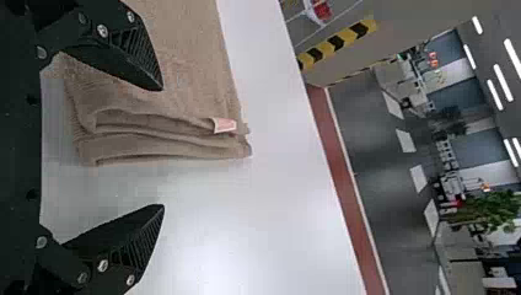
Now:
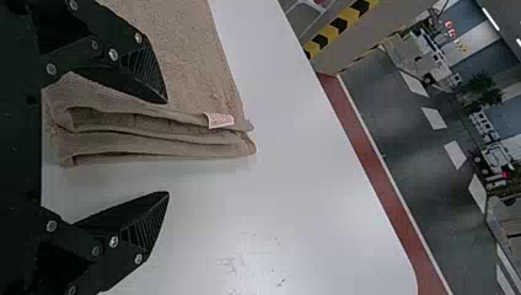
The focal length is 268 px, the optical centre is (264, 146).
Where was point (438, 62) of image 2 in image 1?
[417, 88]
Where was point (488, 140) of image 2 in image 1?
[448, 168]
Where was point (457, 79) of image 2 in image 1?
[431, 106]
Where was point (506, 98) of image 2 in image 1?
[470, 132]
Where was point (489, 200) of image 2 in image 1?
[440, 225]
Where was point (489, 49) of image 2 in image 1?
[463, 84]
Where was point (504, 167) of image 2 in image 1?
[457, 196]
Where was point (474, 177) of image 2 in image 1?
[431, 202]
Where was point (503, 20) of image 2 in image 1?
[480, 60]
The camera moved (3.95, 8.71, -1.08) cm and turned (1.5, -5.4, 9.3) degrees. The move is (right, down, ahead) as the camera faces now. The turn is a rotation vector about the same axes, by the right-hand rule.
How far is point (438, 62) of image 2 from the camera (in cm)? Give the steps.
Same point in image 1: (417, 88)
Lens distortion: small
Without the rotation = (417, 88) rotated by (-1.5, 5.4, -9.3) degrees = (439, 65)
Disparity in y = 65 - 62 = 3 px, too small to triangulate
Estimated depth ≈ 724.4 cm
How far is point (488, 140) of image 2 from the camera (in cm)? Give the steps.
Same point in image 1: (448, 168)
Lens distortion: small
Without the rotation = (448, 168) rotated by (-1.5, 5.4, -9.3) degrees = (490, 142)
Disparity in x = 490 - 488 = 2 px, too small to triangulate
Estimated depth ≈ 1039.2 cm
